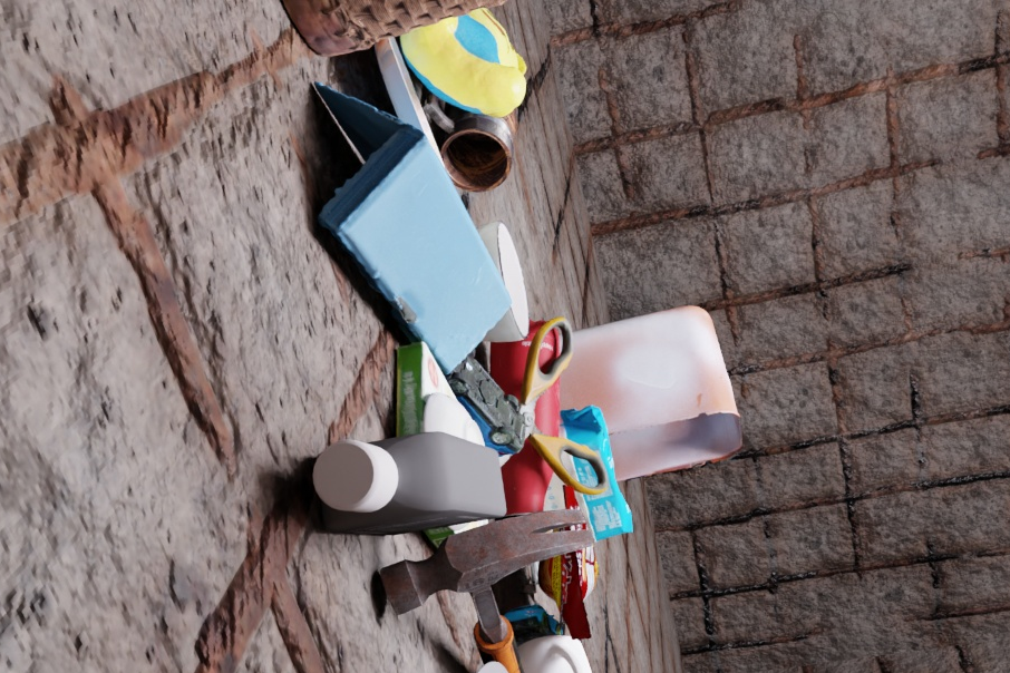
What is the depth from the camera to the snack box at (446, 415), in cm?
80.8
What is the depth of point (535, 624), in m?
0.961
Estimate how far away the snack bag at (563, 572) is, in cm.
100.7
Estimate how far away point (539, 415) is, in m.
1.010
